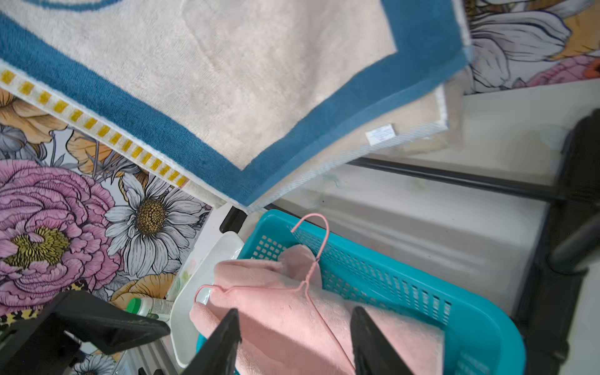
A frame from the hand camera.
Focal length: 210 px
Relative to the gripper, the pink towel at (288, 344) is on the left.
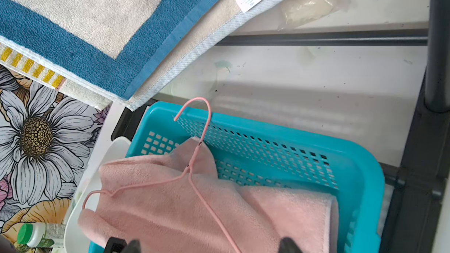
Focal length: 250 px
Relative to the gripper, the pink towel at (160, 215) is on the left.
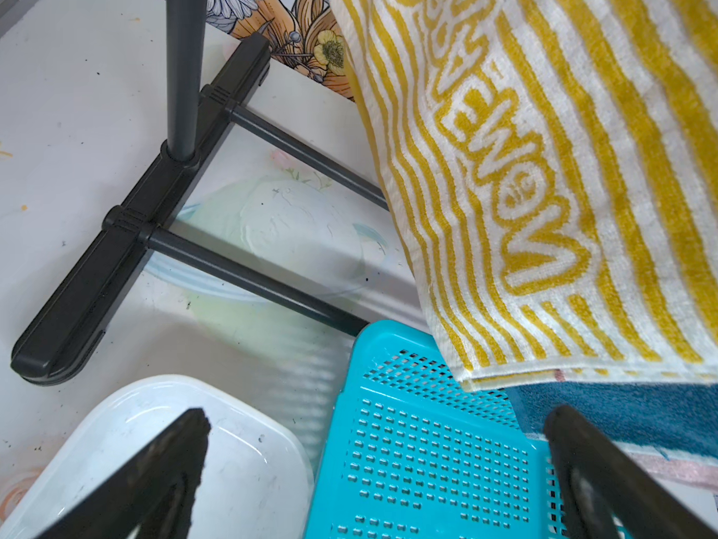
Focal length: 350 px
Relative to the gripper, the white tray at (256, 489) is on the left.
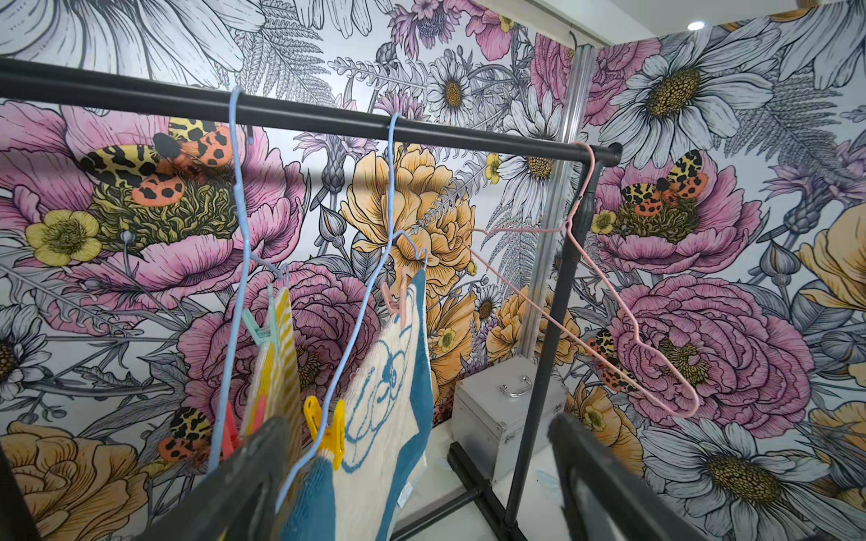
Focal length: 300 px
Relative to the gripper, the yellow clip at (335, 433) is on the left.
